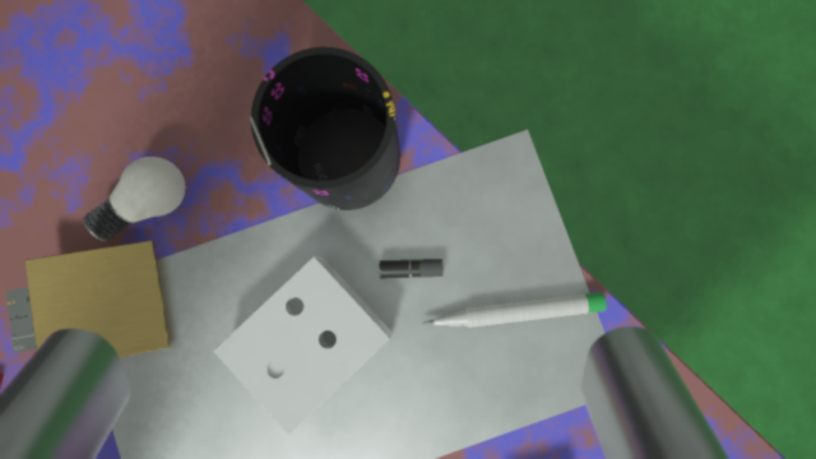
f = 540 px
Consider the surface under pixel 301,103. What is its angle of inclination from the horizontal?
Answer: ~90°.
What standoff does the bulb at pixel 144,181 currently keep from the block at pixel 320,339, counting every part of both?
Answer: ~10.6 cm.
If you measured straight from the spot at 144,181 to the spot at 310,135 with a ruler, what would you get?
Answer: ~12.9 cm.
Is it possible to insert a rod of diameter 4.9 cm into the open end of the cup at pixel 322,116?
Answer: Yes.
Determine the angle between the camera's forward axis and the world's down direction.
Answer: ~5°.
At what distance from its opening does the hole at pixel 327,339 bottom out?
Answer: ~2.0 cm.
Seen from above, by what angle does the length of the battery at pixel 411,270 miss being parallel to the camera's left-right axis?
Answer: ~2°.
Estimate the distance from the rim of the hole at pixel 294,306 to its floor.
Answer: ~1.3 cm.
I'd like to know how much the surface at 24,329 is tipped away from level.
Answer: ~0°.
